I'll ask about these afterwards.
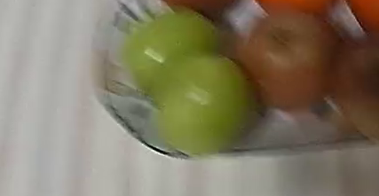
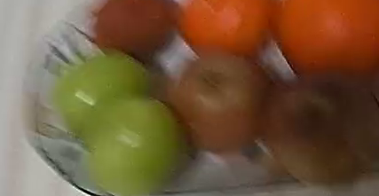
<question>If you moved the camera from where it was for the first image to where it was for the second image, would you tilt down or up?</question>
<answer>up</answer>
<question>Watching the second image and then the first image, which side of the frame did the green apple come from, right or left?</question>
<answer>left</answer>
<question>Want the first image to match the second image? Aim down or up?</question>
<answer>up</answer>
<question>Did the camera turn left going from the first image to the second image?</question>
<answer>no</answer>
